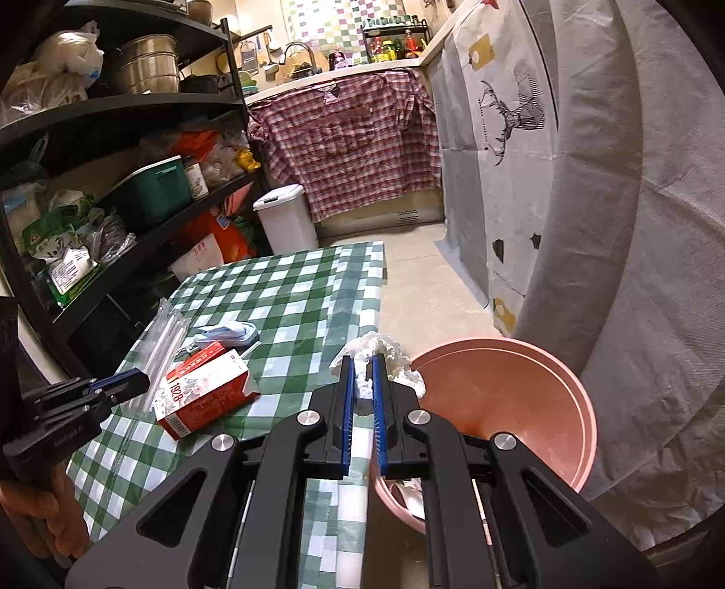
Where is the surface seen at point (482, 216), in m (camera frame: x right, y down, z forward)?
(0.317, -0.212, 0.664)

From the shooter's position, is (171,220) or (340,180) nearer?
(171,220)

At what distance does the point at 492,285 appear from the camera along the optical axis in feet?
2.244

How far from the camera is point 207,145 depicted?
78.5 centimetres

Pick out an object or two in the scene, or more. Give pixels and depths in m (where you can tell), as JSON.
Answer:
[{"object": "round pink bin", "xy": [520, 389], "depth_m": 0.317}, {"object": "red-and-white carton", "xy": [204, 389], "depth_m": 0.240}, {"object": "crumpled white tissue", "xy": [389, 357]}]

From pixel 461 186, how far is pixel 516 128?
1.434 ft

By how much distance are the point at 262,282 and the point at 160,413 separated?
1.075ft

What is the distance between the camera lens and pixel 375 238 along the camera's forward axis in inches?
52.25

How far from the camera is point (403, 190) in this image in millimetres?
1175

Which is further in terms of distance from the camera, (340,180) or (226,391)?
(340,180)

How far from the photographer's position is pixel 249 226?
3.828ft

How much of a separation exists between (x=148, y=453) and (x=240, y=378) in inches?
6.65

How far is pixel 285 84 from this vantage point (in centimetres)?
93.2

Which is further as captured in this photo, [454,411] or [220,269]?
[220,269]

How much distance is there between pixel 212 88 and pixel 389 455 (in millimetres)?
1308

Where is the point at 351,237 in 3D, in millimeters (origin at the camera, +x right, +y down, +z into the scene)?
(-55, -301, 1375)

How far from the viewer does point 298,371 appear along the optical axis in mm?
301

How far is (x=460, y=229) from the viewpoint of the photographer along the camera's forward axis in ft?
3.028
